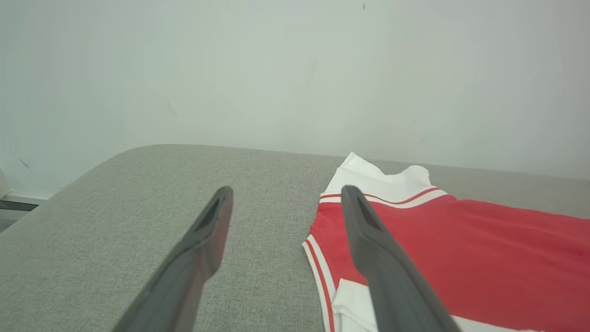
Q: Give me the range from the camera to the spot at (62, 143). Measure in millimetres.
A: 680 mm
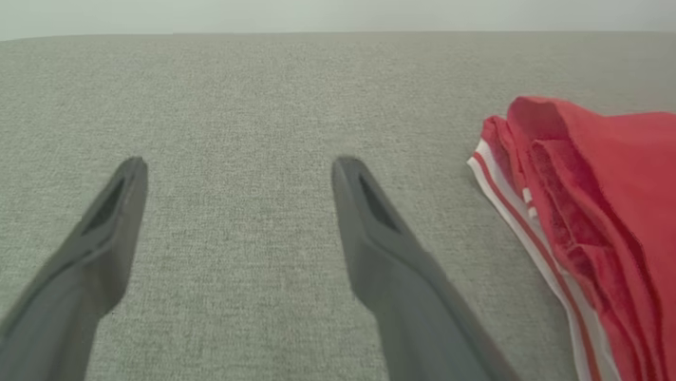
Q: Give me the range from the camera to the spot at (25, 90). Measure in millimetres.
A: 322 mm
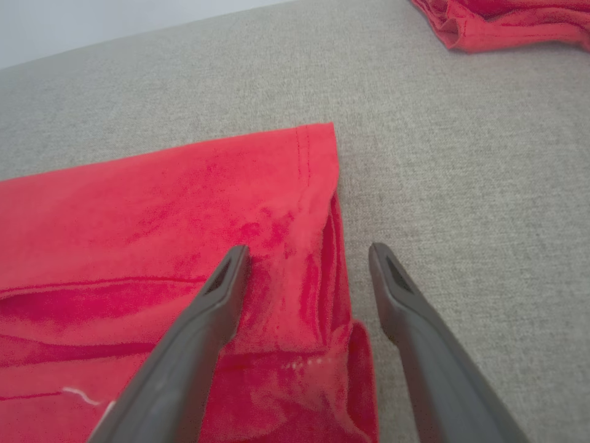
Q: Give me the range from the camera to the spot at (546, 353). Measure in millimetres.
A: 93 mm
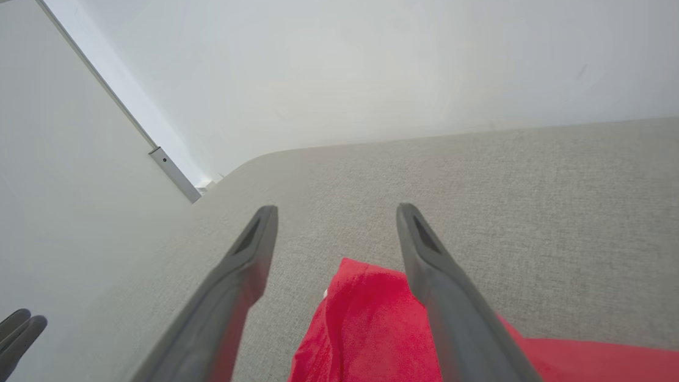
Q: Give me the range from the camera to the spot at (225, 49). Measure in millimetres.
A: 691 mm
